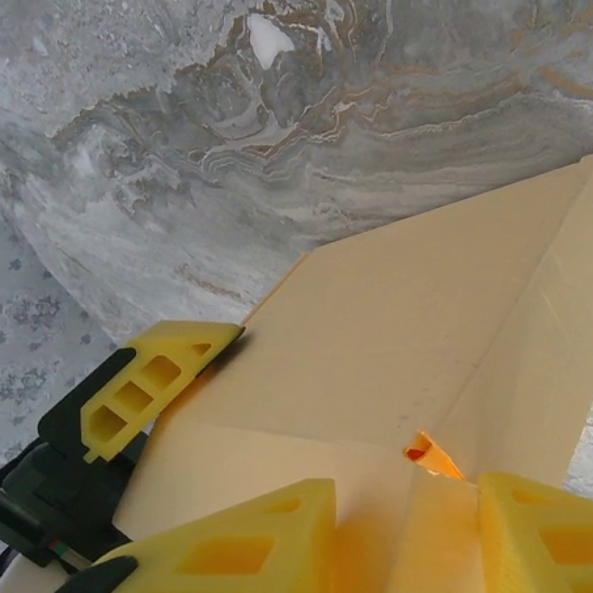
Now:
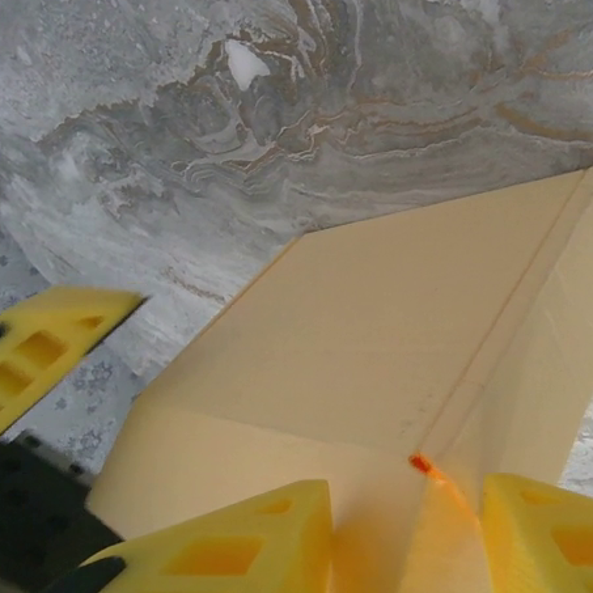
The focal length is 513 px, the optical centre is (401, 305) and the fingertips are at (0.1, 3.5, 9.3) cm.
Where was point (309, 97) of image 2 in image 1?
[335, 72]
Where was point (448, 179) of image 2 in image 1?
[483, 154]
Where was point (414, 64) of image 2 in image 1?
[450, 28]
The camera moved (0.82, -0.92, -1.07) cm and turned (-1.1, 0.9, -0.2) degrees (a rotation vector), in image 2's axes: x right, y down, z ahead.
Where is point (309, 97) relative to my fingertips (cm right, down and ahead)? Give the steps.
Same point in image 1: (335, 72)
Lens distortion: small
Without the rotation = (335, 72) rotated by (1.1, -0.9, 0.2) degrees = (327, 59)
Parallax in y = 59 − 97 = -38 px
Pixels from centre = 59 − 305 = -246 px
Depth = (focal length × move down − pixels from centre × move ahead) ÷ parallax = (513 × (-0.92) − (-246) × (-1.07)) ÷ (-38) = (-471.96 − 263.22) ÷ (-38) = -735.18 ÷ (-38) = 19.3 cm
Right of the camera = (x − centre x) × depth ÷ focal length = (309 − 401) × 19.3 ÷ 513 = -3.5 cm
Down from the camera = (y − centre y) × depth ÷ focal length = (97 − 305) × 19.3 ÷ 513 = -7.8 cm
Offset = (right, down, depth) − fingertips = (-3.5, -7.8, 19.3) − (0.1, 3.5, 9.3) = (-3.6, -11.3, 10.0) cm
Between the fingers? no
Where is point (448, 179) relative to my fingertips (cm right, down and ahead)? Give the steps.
Same point in image 1: (483, 154)
Lens distortion: small
Without the rotation = (483, 154) rotated by (1.1, -0.9, 0.2) degrees = (476, 144)
Parallax in y = 144 − 179 = -35 px
Pixels from centre = 144 − 305 = -161 px
Depth = (focal length × move down − pixels from centre × move ahead) ÷ parallax = (513 × (-0.92) − (-161) × (-1.07)) ÷ (-35) = (-471.96 − 172.27) ÷ (-35) = -644.23 ÷ (-35) = 18.4 cm
Right of the camera = (x − centre x) × depth ÷ focal length = (448 − 401) × 18.4 ÷ 513 = 1.7 cm
Down from the camera = (y − centre y) × depth ÷ focal length = (179 − 305) × 18.4 ÷ 513 = -4.5 cm
Offset = (right, down, depth) − fingertips = (1.7, -4.5, 18.4) − (0.1, 3.5, 9.3) = (1.6, -8.0, 9.1) cm
Between the fingers? no
